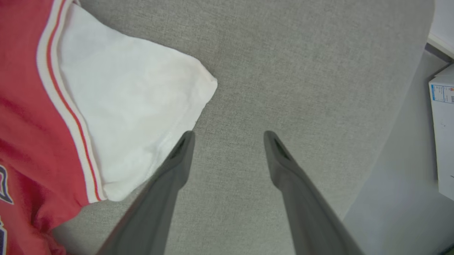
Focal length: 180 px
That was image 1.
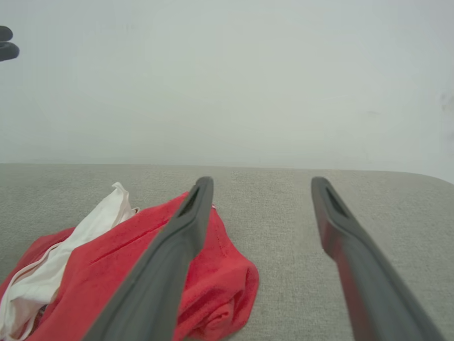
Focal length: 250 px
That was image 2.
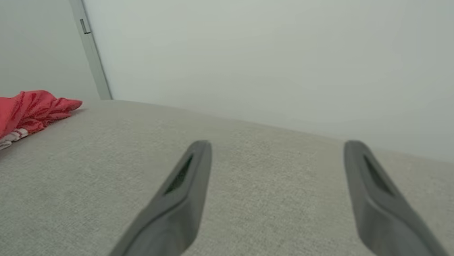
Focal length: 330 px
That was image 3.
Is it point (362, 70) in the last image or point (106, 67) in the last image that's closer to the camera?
point (362, 70) in the last image
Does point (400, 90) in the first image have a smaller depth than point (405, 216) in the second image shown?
yes
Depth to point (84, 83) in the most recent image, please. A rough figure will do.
about 91cm
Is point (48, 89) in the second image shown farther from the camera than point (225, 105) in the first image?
yes
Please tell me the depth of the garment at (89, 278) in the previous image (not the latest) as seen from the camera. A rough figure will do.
about 17cm
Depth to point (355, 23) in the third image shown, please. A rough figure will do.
about 48cm
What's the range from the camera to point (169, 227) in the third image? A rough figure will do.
about 8cm
